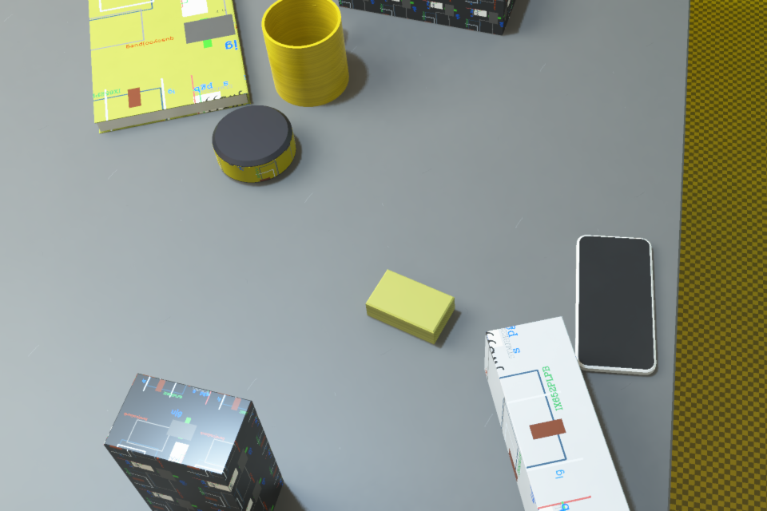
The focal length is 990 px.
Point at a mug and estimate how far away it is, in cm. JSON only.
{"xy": [310, 64], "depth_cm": 104.5}
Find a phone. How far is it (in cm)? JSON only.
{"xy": [614, 305], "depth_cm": 91.9}
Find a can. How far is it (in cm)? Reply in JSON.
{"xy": [254, 144], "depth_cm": 102.6}
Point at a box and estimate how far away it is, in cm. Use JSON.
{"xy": [193, 449], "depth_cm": 70.4}
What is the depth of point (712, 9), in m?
2.12
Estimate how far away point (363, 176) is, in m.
1.04
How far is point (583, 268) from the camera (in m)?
0.94
